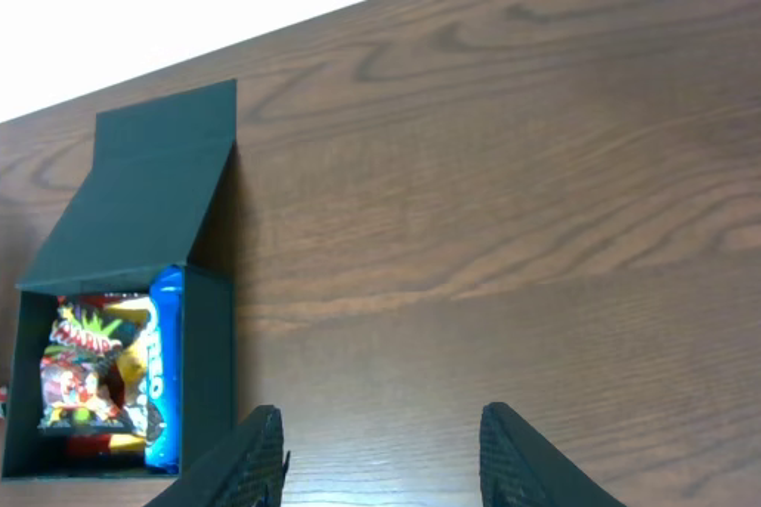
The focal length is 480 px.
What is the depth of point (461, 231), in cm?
44.9
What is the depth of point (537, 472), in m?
0.067
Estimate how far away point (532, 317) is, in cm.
41.6
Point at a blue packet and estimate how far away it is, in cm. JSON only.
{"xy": [161, 456], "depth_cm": 40.6}
